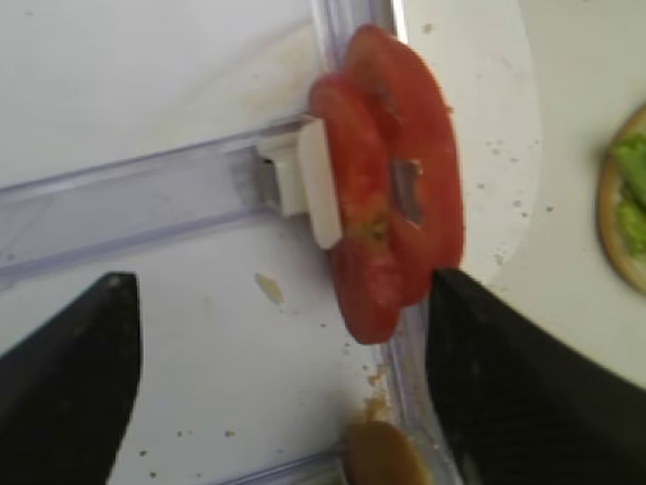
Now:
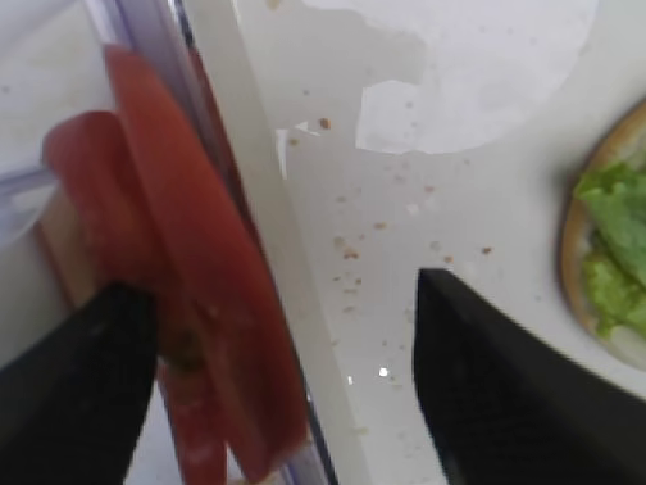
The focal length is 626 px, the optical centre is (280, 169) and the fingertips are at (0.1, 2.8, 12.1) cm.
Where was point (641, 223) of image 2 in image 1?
out of view
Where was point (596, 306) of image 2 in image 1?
[629, 238]
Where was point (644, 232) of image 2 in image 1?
out of view
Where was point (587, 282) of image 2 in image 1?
[621, 222]
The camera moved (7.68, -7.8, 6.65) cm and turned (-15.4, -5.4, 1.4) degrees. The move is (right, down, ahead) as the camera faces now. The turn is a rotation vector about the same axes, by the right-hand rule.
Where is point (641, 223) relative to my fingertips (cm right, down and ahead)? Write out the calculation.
Same point in image 1: out of view, so can't triangulate
Depth by eye ~ 15.3 cm
Right of the camera = (x - centre x) * depth / focal length = (641 - 280) * 15.3 / 626 = 8.8 cm
Down from the camera = (y - centre y) * depth / focal length = (223 - 169) * 15.3 / 626 = 1.3 cm
Offset = (right, down, depth) - fingertips = (8.8, 1.3, 15.3) - (0.1, 2.8, 12.1) = (8.7, -1.5, 3.2) cm
Would the fingertips close on that exact spot? no
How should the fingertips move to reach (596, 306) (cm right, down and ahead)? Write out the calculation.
Same point in image 1: (629, 238)
Lens distortion: small
Without the rotation = (629, 238) rotated by (15.4, 5.4, -1.4) degrees = (714, 58)
Disparity in y = 58 - 306 = -248 px
Pixels from centre = 58 - 169 = -111 px
Depth = (focal length * move down - pixels from centre * move ahead) / disparity = (626 * (-7.8) - (-111) * 6.65) / (-248) = (-4882.8 - (-738.15)) / (-248) = -4144.65 / (-248) = 16.7 cm
Right of the camera = (x - centre x) * depth / focal length = (596 - 280) * 16.7 / 626 = 8.4 cm
Down from the camera = (y - centre y) * depth / focal length = (306 - 169) * 16.7 / 626 = 3.7 cm
Offset = (right, down, depth) - fingertips = (8.4, 3.7, 16.7) - (0.1, 2.8, 12.1) = (8.3, 0.9, 4.6) cm
Would the fingertips close on that exact spot? no
